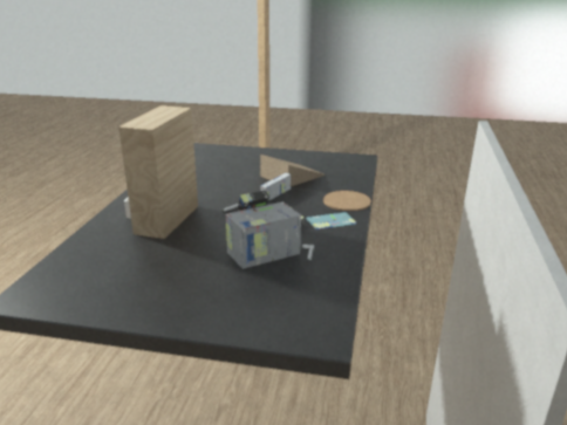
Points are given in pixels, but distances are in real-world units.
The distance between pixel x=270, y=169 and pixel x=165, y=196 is 0.340 m.
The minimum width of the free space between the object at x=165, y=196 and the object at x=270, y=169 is 0.212 m.
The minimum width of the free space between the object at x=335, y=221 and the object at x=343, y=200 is 0.011 m.
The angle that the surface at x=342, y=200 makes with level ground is 0 deg.
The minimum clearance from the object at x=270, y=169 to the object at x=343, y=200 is 0.093 m.
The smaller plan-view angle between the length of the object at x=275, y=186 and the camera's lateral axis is 56 deg.
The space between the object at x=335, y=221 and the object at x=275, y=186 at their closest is 0.113 m.
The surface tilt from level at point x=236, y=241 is 90 deg.
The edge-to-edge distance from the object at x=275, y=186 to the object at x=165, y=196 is 0.132 m.
